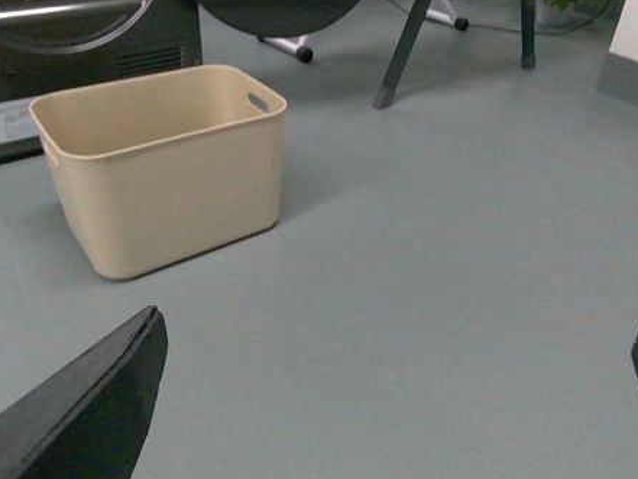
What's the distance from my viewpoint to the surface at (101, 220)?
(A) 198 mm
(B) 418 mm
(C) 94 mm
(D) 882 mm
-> (D) 882 mm
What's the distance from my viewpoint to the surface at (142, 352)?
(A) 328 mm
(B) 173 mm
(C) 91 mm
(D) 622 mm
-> (C) 91 mm
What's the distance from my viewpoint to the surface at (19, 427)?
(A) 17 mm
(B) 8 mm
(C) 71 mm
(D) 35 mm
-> (C) 71 mm
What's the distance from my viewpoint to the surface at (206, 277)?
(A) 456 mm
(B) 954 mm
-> (B) 954 mm
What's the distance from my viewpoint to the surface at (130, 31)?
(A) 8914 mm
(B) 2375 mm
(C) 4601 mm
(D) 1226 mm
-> (D) 1226 mm
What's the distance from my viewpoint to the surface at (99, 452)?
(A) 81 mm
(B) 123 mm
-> (A) 81 mm
